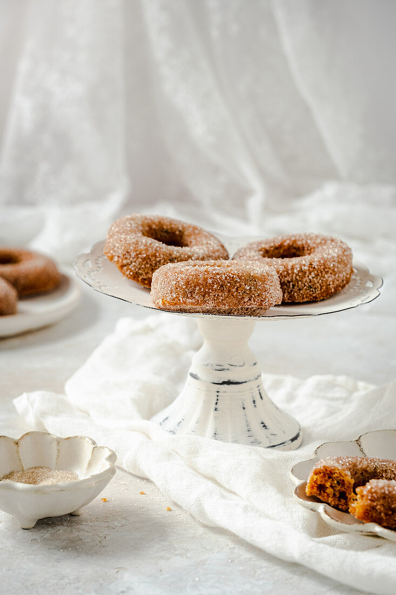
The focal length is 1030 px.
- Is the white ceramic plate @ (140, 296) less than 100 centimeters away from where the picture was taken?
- Yes.
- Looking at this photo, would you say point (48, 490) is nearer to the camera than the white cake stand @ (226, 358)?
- Yes.
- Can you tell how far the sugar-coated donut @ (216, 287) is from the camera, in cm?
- 61.8 centimeters.
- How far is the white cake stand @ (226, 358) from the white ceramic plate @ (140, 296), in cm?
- 7.3 centimeters.
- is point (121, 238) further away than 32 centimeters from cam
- Yes.
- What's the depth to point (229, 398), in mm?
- 681 millimeters.
